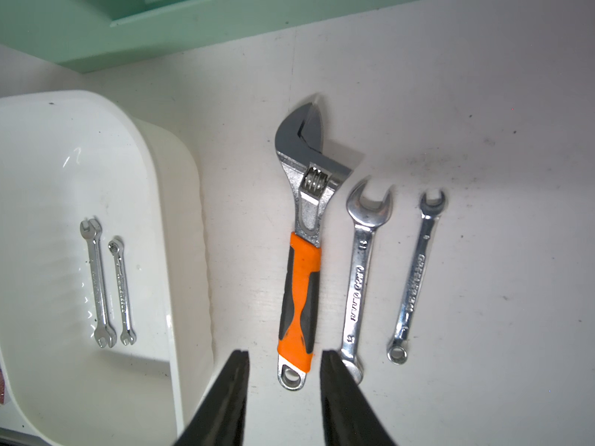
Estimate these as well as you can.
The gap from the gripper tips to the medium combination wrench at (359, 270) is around 0.103m.
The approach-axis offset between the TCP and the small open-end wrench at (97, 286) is 0.124m.
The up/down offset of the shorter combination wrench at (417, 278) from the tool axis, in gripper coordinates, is 0.021m down.
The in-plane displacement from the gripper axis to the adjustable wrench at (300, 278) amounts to 0.015m right and 0.026m down.
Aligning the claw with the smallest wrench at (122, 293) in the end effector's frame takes 0.147m left and 0.072m down.
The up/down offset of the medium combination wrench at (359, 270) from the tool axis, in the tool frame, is 0.021m down.
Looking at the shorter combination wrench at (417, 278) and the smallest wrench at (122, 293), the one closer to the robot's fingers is the shorter combination wrench.
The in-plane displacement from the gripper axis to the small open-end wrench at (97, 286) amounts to 0.174m left and 0.071m down.
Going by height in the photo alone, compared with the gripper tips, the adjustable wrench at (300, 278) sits higher.
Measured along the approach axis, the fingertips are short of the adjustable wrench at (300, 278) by 0.081m.
